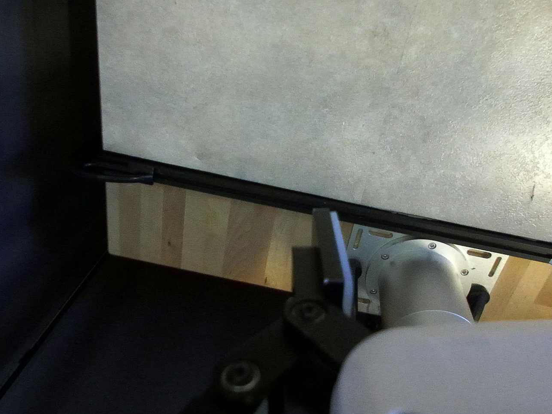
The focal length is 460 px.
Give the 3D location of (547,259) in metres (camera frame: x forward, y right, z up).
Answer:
(0.508, 0.307, -0.059)

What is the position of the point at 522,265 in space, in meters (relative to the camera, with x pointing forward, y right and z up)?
(0.538, 0.294, -0.070)

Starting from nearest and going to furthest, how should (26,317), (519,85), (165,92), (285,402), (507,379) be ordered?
(507,379) < (285,402) < (519,85) < (165,92) < (26,317)

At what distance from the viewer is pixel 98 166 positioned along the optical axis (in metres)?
0.516

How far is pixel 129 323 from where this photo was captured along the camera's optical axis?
87.4cm

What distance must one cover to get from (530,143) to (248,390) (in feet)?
1.528

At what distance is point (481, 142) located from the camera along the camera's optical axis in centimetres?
46.6

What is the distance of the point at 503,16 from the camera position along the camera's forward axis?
1.337 ft

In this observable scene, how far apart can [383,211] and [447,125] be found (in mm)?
118

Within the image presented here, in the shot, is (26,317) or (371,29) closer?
(371,29)

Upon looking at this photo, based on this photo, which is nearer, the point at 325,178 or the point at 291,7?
the point at 291,7

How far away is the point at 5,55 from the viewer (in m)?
0.519

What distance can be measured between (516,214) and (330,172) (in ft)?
0.695

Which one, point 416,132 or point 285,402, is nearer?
point 285,402

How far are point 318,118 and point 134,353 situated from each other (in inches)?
22.92

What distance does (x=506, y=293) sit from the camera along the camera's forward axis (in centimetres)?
56.0

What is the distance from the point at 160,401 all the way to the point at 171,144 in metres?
0.466

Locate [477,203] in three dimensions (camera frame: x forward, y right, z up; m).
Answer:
(0.500, 0.224, 0.004)

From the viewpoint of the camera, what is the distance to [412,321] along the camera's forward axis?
43.5 cm

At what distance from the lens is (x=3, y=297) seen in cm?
67.2

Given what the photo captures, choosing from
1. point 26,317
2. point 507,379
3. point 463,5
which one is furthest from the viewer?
point 26,317

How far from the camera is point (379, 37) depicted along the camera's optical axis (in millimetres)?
430

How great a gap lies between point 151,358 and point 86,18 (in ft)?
1.908
